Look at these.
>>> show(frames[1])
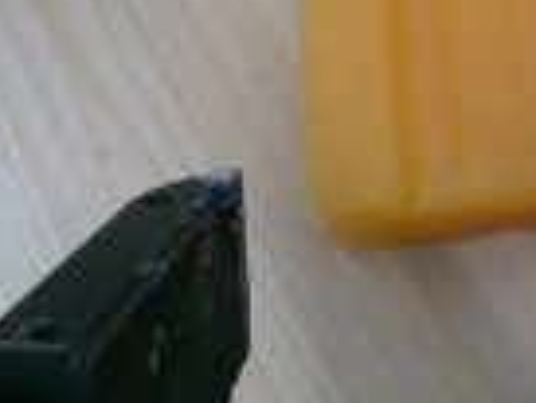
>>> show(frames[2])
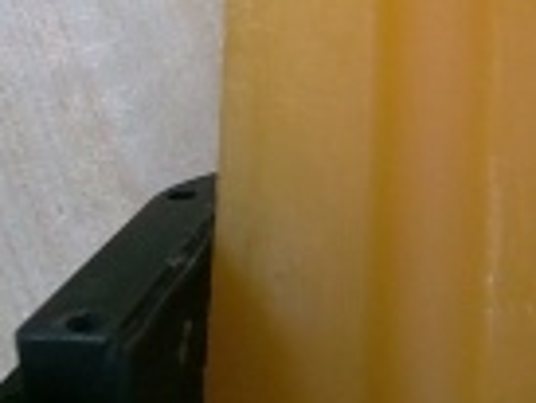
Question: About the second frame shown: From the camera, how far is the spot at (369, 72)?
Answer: 7.0 centimeters

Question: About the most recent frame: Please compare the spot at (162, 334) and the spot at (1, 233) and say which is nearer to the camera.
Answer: the spot at (162, 334)

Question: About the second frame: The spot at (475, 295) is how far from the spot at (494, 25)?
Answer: 2.2 centimeters

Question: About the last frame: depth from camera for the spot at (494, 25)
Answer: 6.6 centimeters

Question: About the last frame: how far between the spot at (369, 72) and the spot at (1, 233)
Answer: 6.6 centimeters

